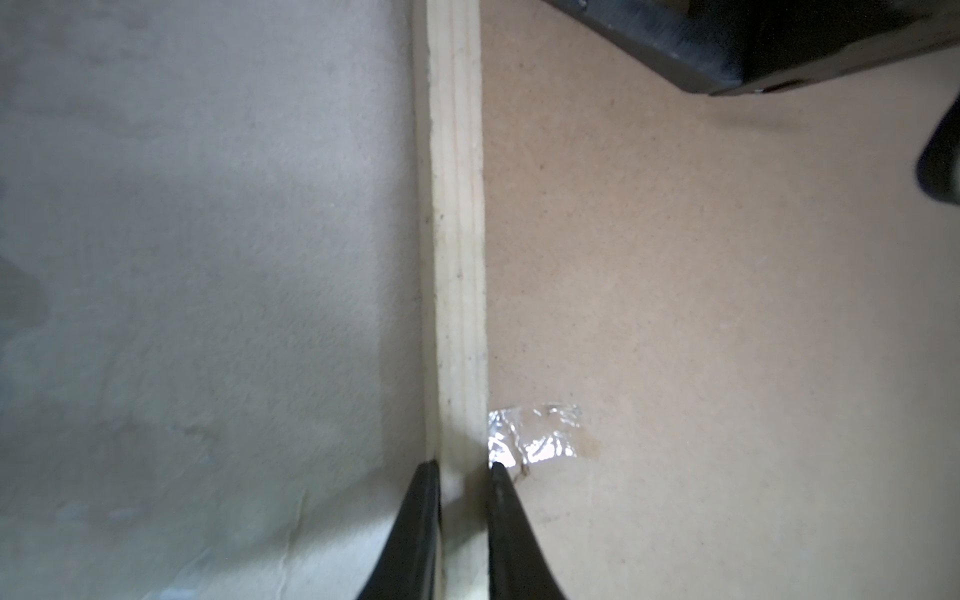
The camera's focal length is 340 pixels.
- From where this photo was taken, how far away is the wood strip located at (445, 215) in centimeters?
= 8.5
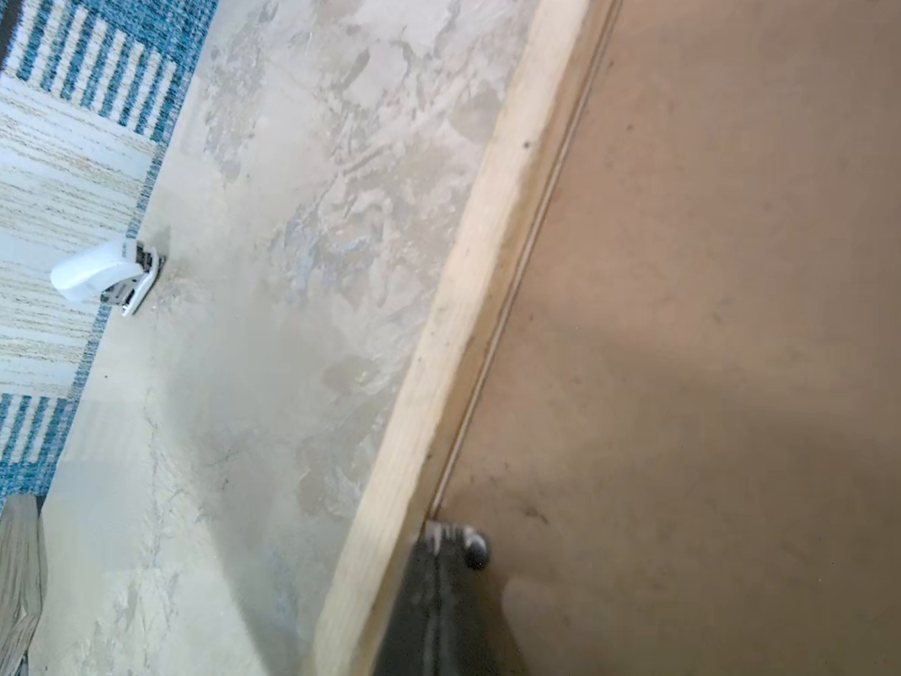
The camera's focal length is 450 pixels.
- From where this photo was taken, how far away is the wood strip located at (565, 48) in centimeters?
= 10.7
